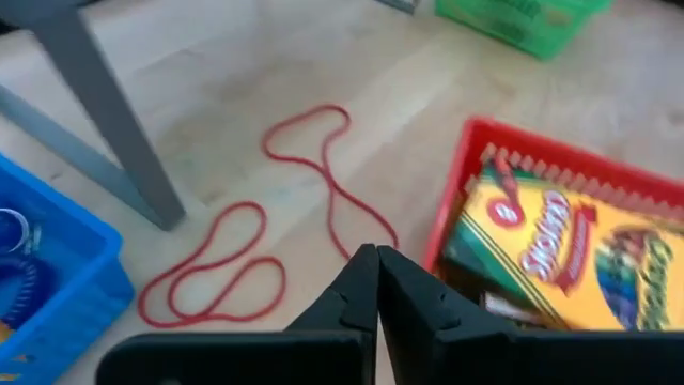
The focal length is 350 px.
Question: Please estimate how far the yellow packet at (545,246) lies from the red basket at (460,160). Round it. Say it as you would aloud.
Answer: Five centimetres

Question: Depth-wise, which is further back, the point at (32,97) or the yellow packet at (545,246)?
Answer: The point at (32,97)

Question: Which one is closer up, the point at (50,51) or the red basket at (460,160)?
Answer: The point at (50,51)

